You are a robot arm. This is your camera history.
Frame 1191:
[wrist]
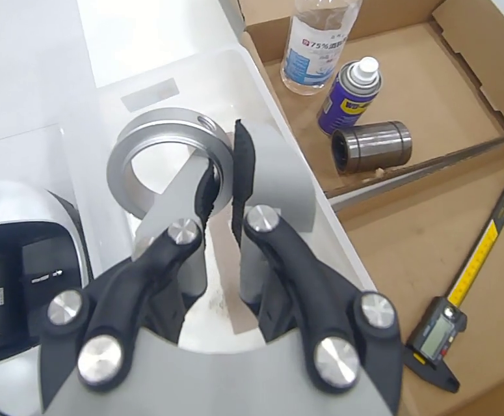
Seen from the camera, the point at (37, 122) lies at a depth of one hundred ten centimetres.
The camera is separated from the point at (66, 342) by seven centimetres.
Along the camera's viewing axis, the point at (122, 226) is thirty-five centimetres out.
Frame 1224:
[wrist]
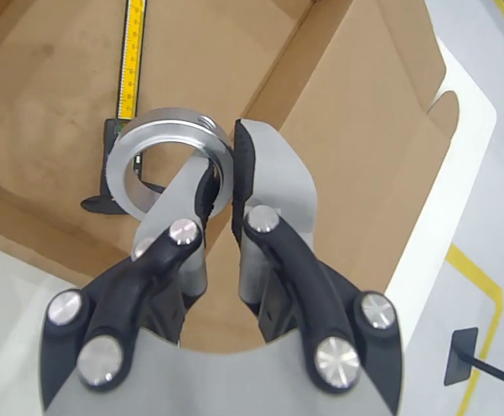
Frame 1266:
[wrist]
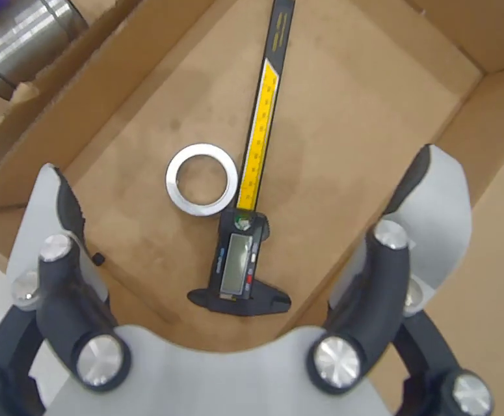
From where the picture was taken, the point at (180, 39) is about twenty-one centimetres away.
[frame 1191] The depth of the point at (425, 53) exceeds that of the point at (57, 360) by thirty-six centimetres.
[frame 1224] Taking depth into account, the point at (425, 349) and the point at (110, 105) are two hundred centimetres apart.
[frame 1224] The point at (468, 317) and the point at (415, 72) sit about two hundred four centimetres from each other.
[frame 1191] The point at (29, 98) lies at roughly one hundred twelve centimetres from the camera.
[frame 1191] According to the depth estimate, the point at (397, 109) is forty centimetres from the camera.
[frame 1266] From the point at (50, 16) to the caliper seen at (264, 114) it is fifteen centimetres.
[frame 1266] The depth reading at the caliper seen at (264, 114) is twenty-two centimetres.
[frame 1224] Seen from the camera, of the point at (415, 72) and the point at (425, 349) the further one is the point at (425, 349).
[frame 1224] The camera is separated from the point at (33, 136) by twenty-one centimetres.
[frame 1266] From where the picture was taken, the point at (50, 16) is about fifteen centimetres away.
